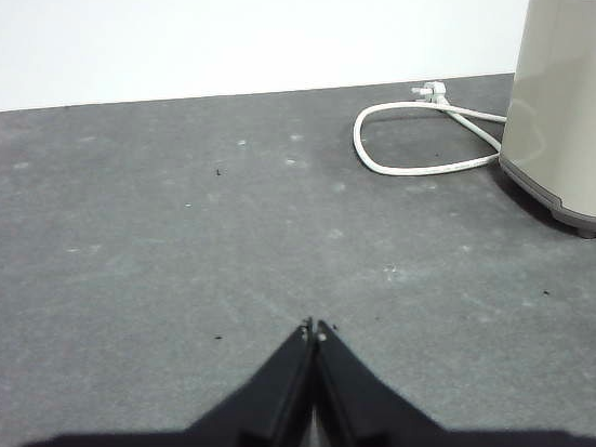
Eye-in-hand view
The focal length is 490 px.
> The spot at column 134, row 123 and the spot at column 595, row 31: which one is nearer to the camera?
the spot at column 595, row 31
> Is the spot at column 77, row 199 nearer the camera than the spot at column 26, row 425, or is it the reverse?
the spot at column 26, row 425
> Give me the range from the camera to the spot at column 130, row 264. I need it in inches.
about 14.8in
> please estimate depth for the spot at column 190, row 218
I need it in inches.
about 17.1in
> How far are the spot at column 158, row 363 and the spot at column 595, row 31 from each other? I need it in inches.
about 13.6in
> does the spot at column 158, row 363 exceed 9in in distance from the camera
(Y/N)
Y
